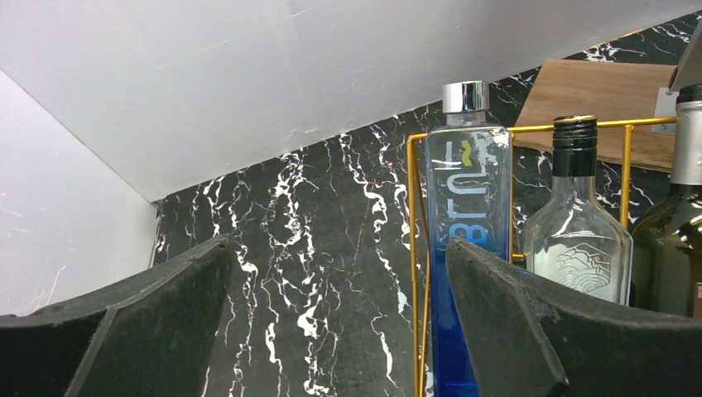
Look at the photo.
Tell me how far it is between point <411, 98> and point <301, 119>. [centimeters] approx. 21 centimeters
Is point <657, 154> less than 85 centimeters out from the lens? yes
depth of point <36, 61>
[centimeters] approx. 51 centimeters
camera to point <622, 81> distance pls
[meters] approx. 0.56 meters
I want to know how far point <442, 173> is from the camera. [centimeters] approx. 27 centimeters
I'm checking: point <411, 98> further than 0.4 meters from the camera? yes
